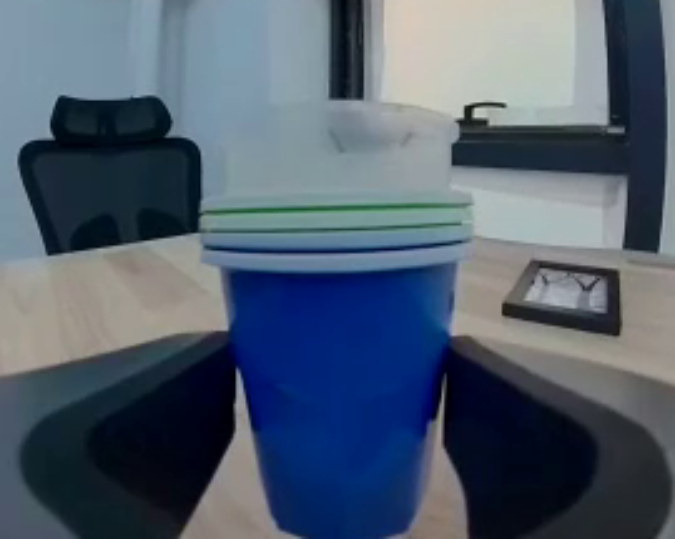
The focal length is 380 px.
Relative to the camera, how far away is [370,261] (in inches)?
2.76

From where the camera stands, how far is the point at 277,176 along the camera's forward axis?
73 millimetres

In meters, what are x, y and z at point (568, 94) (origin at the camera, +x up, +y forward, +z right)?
(0.393, 0.760, 0.576)

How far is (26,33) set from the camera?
3.933 feet

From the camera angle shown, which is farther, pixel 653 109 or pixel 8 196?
pixel 8 196

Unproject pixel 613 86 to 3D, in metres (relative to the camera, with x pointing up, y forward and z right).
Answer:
(0.356, 0.642, 0.615)

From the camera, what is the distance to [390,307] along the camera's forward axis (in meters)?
0.077

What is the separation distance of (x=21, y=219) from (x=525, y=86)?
83.58 inches

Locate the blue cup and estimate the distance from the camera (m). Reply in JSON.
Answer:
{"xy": [342, 374], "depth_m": 0.079}

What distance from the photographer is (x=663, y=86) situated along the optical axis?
1.788ft

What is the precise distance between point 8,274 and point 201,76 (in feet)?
3.991

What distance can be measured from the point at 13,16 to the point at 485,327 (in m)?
2.120

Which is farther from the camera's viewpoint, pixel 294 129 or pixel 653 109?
pixel 653 109

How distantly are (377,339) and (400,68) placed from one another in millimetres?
1204

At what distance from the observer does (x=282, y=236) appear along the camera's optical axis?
72 millimetres

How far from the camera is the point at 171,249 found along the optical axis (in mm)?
614

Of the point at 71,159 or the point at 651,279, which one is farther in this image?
the point at 71,159

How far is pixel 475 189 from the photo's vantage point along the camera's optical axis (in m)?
0.997
